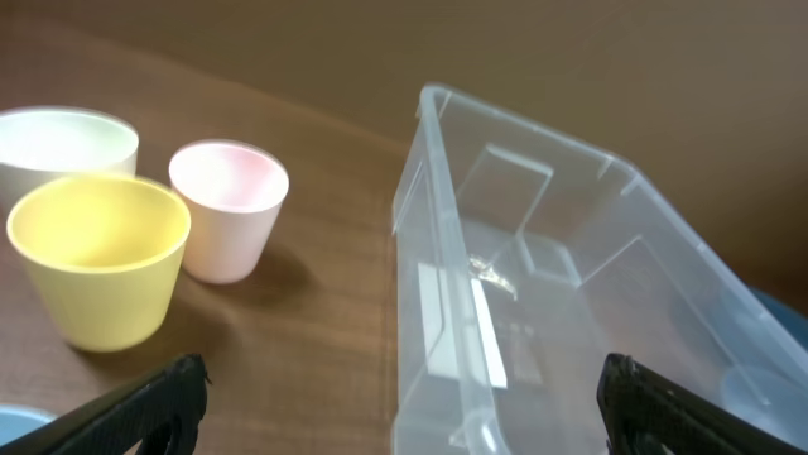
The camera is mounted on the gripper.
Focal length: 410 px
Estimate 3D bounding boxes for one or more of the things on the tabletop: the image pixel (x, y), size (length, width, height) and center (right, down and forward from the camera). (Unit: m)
1. yellow cup: [102, 253], [0.074, 0.072, 0.088], [-0.165, 0.027, 0.232] m

